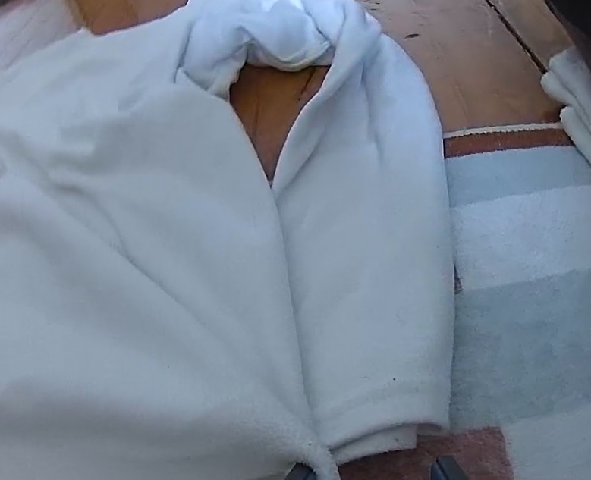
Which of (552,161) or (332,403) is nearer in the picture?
(332,403)

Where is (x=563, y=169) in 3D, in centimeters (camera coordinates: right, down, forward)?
(13.3, -4.0, 26.7)

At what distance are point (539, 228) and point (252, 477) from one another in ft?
0.558

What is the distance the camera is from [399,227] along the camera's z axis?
0.248m

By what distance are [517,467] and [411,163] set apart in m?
0.158

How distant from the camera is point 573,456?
0.168 m

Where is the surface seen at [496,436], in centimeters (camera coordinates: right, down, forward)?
(7.0, 6.7, 18.1)

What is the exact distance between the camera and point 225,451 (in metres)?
0.154

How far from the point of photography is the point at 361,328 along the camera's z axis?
20.7 centimetres

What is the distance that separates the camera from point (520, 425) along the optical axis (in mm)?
182

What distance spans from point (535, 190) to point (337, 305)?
12.0cm

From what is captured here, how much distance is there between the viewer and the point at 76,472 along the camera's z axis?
169 millimetres

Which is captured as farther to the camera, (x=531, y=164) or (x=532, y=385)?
(x=531, y=164)

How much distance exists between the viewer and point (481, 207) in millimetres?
261

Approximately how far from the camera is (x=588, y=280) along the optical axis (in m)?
0.217

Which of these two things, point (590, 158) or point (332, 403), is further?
point (590, 158)

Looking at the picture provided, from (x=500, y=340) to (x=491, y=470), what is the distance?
5.5 cm

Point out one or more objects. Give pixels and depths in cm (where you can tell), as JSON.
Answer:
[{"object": "white garment", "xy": [97, 273]}, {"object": "striped rug", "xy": [576, 335], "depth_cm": 20.0}]
